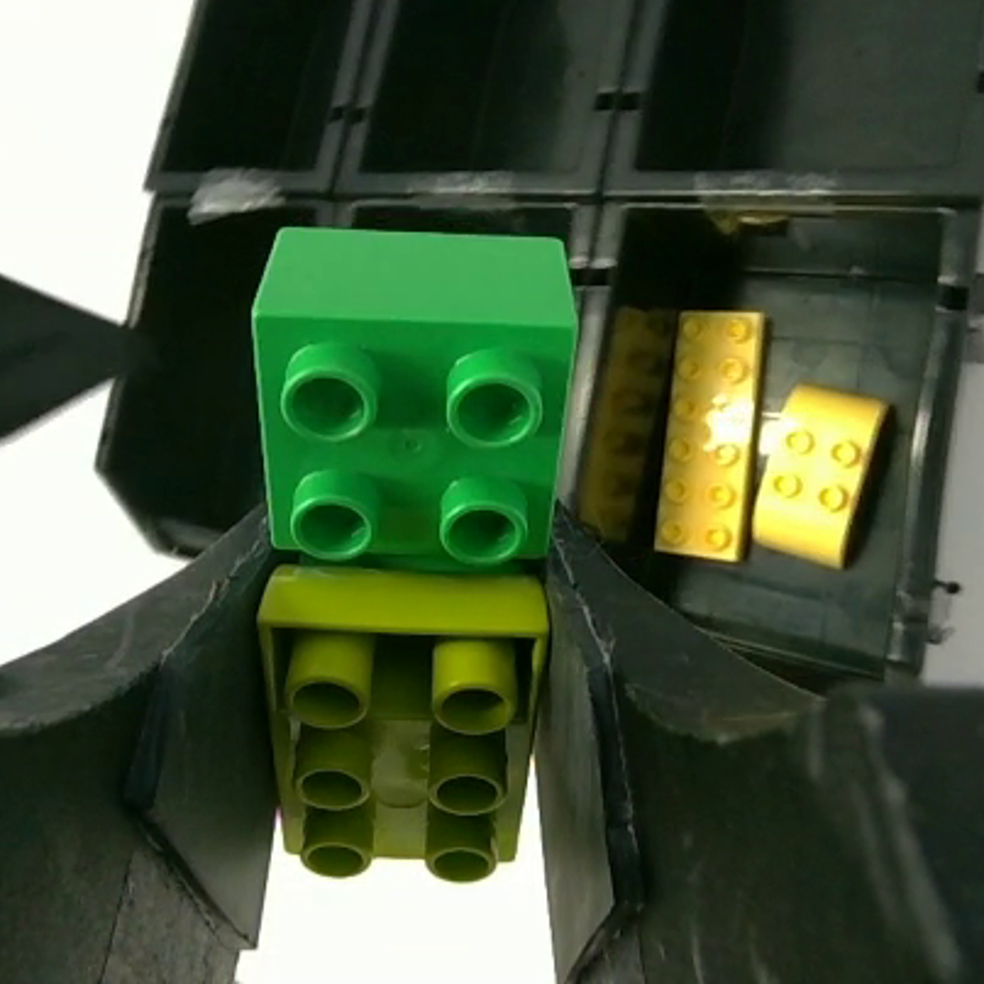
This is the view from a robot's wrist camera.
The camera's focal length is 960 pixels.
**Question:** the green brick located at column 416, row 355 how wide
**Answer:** 3.2 cm

